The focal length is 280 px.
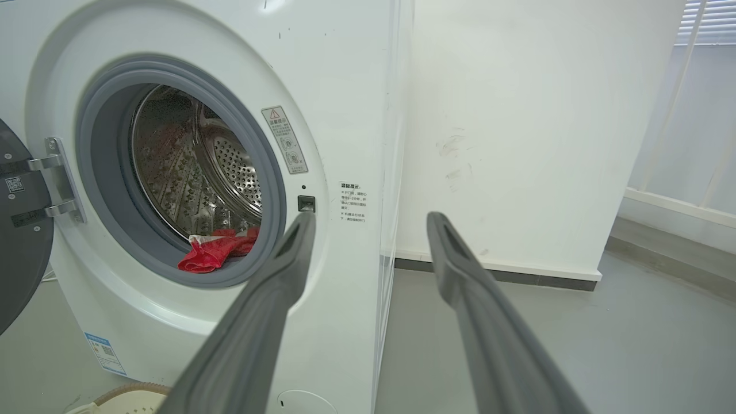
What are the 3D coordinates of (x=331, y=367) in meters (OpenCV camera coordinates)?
(-0.056, 0.261, 0.451)

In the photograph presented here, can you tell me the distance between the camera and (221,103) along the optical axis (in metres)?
0.337

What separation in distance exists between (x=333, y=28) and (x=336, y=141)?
0.353 feet

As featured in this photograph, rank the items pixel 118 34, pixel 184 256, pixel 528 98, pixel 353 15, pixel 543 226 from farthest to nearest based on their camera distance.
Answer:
pixel 543 226 > pixel 528 98 > pixel 184 256 > pixel 118 34 > pixel 353 15

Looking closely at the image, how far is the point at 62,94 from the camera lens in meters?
0.380

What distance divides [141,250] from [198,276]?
0.110 m

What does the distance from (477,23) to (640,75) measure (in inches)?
18.22

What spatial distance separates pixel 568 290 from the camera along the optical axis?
0.964 m

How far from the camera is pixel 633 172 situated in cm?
123.7

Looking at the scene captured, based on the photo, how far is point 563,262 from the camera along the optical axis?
951 mm

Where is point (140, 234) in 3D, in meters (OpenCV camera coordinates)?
(-0.388, 0.053, 0.479)

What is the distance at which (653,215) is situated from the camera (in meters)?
1.270

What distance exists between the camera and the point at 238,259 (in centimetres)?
49.9

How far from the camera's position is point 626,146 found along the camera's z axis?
0.800m

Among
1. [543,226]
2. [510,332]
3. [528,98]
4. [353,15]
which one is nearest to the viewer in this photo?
[510,332]

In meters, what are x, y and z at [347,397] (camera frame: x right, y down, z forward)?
(-0.032, 0.327, 0.474)

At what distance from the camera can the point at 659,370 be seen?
670mm

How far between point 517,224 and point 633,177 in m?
0.794

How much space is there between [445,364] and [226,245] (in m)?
0.585

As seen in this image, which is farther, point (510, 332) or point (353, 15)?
point (353, 15)

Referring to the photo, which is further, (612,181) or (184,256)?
(612,181)

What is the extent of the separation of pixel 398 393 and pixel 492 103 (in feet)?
2.636

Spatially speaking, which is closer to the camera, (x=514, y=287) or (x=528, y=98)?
(x=528, y=98)
